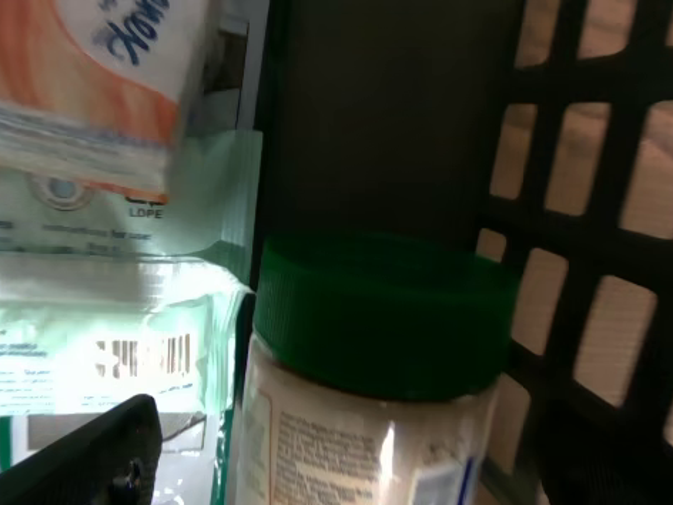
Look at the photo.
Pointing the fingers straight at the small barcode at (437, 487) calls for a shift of 0.022 m right and 0.021 m down.
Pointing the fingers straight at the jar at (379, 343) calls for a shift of 0.008 m right and 0.015 m up.
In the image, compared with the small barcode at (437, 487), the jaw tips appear higher.
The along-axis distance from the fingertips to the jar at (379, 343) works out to 0.006 m.
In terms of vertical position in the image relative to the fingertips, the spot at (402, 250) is further up.
